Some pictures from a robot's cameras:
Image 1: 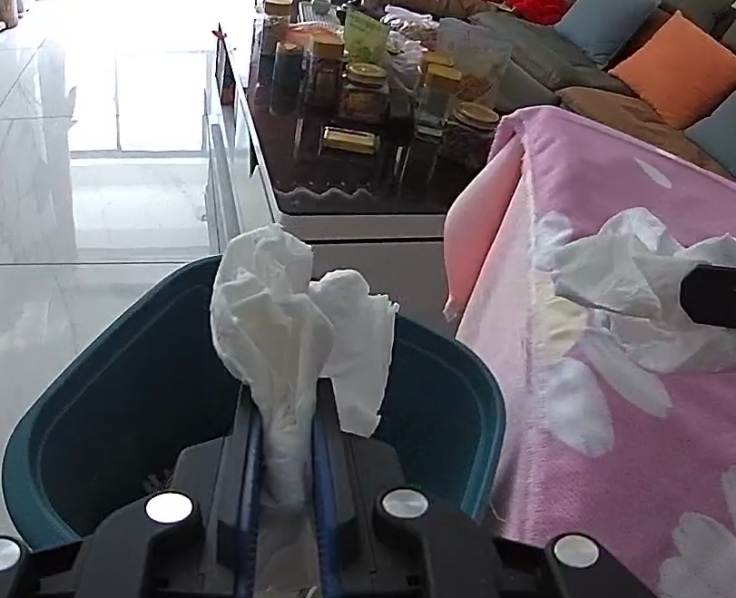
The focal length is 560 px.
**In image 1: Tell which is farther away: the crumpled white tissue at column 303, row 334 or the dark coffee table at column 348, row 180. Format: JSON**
{"estimate": "dark coffee table"}

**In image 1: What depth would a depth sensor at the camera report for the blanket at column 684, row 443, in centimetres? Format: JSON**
{"estimate_cm": 20.9}

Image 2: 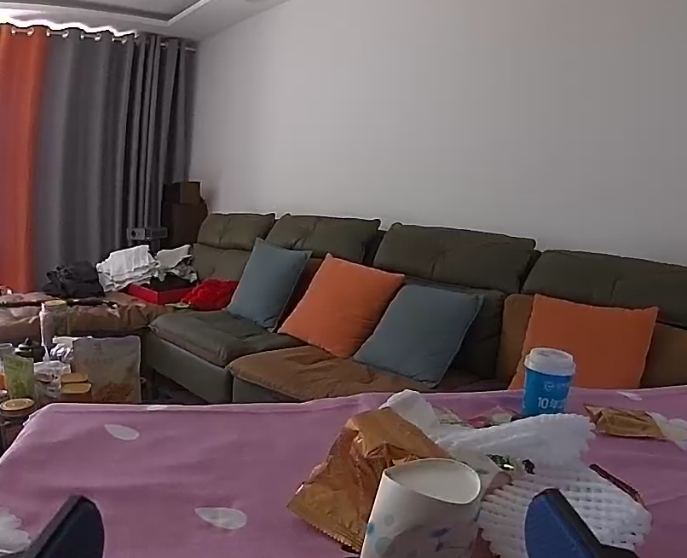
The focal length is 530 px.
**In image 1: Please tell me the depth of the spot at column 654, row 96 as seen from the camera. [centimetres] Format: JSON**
{"estimate_cm": 165.9}

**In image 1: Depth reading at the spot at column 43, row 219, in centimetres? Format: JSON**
{"estimate_cm": 124.7}

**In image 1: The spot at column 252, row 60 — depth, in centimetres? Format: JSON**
{"estimate_cm": 125.1}

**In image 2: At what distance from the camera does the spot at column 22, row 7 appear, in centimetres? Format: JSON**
{"estimate_cm": 253.2}

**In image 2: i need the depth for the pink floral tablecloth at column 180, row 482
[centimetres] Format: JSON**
{"estimate_cm": 33.2}

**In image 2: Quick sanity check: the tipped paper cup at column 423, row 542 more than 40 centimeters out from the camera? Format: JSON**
{"estimate": false}

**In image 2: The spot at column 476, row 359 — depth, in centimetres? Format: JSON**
{"estimate_cm": 164.9}

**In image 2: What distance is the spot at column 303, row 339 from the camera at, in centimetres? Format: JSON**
{"estimate_cm": 201.1}

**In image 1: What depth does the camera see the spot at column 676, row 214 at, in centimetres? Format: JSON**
{"estimate_cm": 36.7}

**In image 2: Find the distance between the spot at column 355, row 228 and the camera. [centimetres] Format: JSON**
{"estimate_cm": 231.1}

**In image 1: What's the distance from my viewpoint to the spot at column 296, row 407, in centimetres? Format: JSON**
{"estimate_cm": 10.9}

